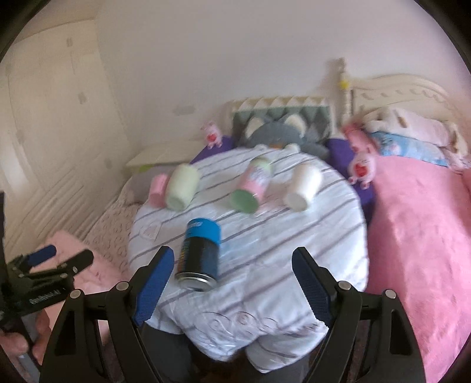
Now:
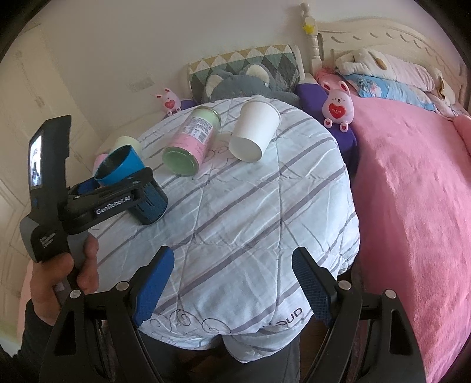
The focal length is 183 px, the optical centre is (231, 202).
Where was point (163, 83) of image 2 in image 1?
[204, 114]
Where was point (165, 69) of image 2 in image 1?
[209, 102]
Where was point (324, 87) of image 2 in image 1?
[352, 147]
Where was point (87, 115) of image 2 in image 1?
[124, 126]
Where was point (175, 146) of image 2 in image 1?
[242, 190]
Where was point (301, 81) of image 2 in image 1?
[331, 135]
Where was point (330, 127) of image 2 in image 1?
[353, 184]
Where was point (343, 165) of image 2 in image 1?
[362, 220]
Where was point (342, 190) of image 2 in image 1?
[359, 238]
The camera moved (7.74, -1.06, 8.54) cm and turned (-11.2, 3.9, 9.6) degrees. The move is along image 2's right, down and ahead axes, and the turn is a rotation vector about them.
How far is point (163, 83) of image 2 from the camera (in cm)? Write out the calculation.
In image 1: (204, 114)
Lens distortion: too large to triangulate
Depth by eye ≈ 115.2 cm
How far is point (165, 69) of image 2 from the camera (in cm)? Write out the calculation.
In image 1: (209, 102)
Lens distortion: too large to triangulate
Depth by eye ≈ 105.3 cm
